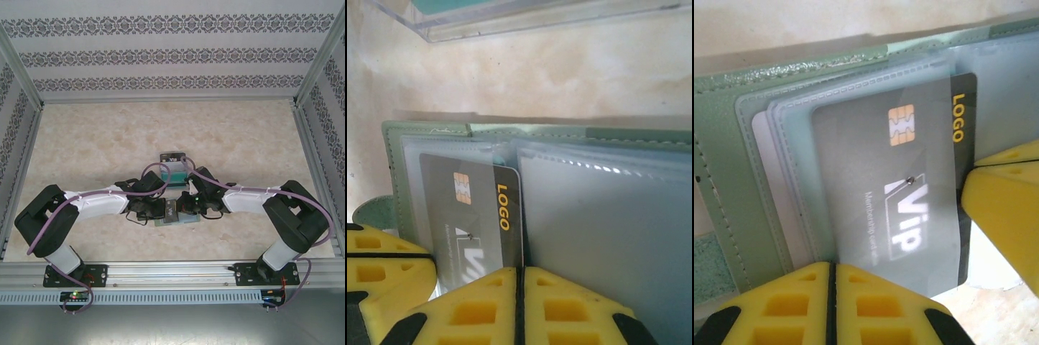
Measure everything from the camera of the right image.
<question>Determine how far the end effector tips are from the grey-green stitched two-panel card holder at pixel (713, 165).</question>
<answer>It's 5.3 cm.</answer>
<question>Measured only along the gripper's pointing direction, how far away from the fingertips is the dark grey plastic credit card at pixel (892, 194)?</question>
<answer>It's 0.9 cm.</answer>
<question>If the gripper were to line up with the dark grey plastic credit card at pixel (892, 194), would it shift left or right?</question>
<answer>Confirmed: right.</answer>
